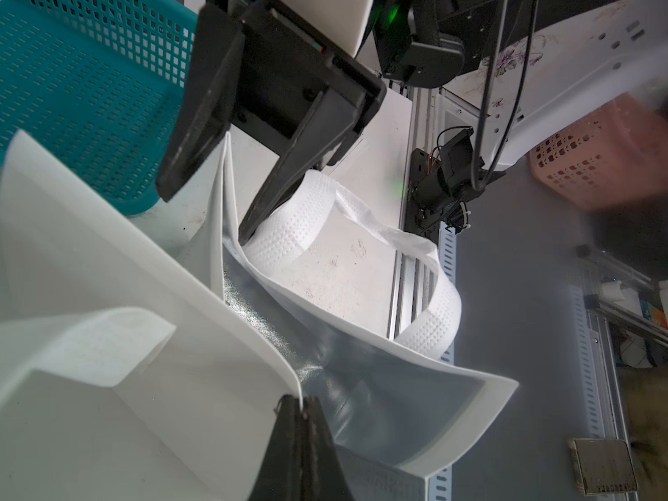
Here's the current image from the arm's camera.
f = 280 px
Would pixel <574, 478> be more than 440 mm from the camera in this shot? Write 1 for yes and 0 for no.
1
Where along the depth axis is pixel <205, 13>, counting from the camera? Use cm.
About 11.9 cm.
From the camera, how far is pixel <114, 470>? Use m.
Estimated at 0.269 m.
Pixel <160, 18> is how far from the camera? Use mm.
That's 336 mm.
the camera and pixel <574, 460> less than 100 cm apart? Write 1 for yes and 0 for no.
1
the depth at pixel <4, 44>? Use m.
Somewhere near 0.316 m.
